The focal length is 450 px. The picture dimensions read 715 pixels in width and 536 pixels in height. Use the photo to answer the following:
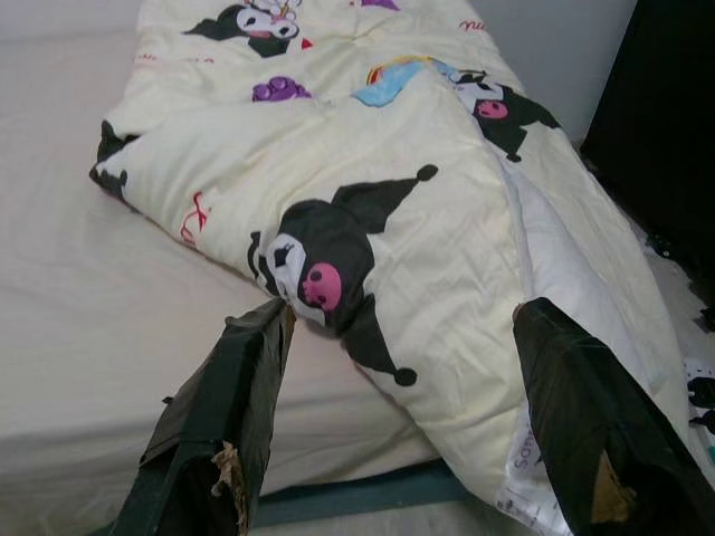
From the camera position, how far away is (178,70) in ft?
2.181

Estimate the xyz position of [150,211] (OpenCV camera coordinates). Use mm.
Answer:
(-236, -59, 504)

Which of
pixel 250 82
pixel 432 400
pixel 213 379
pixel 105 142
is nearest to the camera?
pixel 213 379

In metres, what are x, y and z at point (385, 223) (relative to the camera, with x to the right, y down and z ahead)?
(0.020, -0.032, 0.363)

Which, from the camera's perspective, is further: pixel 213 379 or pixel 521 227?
pixel 521 227

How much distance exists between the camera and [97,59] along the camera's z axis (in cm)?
82.7

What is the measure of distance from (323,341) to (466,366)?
0.153 meters

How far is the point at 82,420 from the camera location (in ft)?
1.303

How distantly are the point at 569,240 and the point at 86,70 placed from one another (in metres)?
0.853

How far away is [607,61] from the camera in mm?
1063

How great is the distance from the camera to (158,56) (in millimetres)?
716

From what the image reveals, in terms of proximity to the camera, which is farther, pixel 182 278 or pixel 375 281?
pixel 182 278

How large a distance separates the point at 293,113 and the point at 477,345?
0.323 meters

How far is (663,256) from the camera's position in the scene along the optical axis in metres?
1.035

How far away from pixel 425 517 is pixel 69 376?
0.586 meters

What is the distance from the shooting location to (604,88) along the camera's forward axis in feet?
3.608

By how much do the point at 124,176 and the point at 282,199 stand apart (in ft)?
0.687

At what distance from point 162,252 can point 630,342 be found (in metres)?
0.461

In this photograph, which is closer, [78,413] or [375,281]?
[375,281]

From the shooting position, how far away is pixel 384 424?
1.389 ft

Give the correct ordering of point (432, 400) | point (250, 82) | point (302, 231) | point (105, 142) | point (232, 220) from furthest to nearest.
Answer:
point (250, 82)
point (105, 142)
point (232, 220)
point (302, 231)
point (432, 400)

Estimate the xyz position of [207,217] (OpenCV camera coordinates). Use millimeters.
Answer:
(-157, -48, 461)

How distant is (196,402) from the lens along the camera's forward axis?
6.9cm
